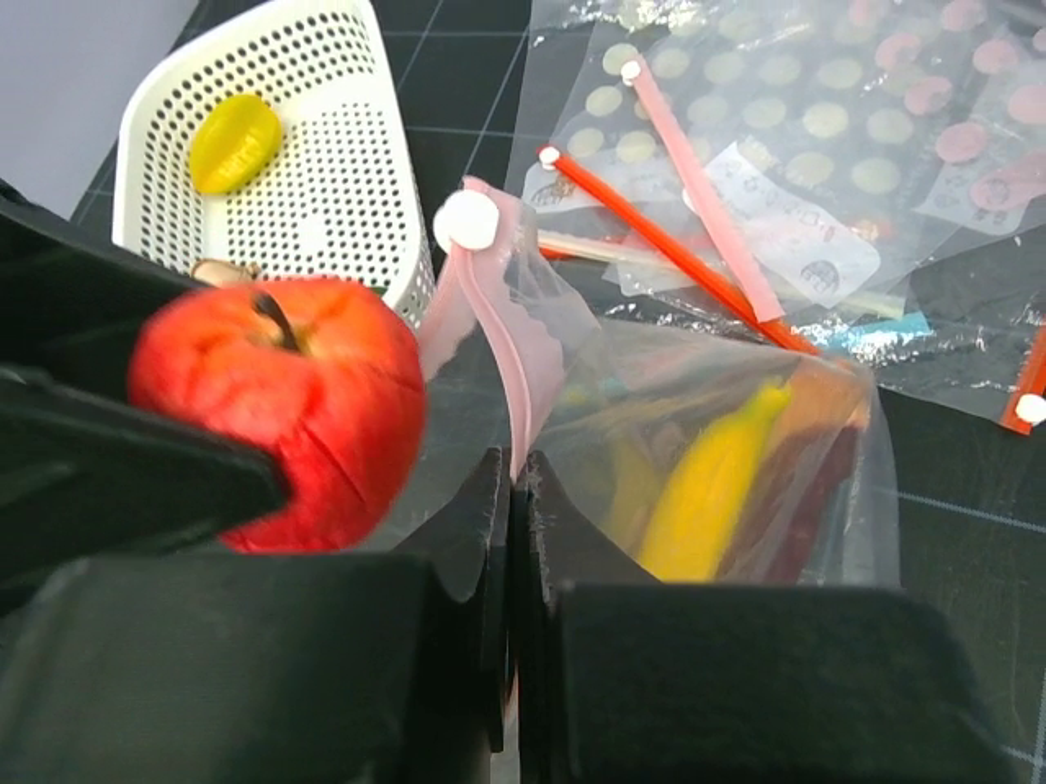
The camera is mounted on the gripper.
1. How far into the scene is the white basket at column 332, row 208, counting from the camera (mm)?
Roughly 539 millimetres
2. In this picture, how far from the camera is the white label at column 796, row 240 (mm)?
Roughly 406 millimetres
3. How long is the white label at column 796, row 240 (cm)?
Roughly 12.8 centimetres
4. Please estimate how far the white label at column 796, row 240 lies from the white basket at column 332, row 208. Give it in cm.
Roughly 36.6 centimetres
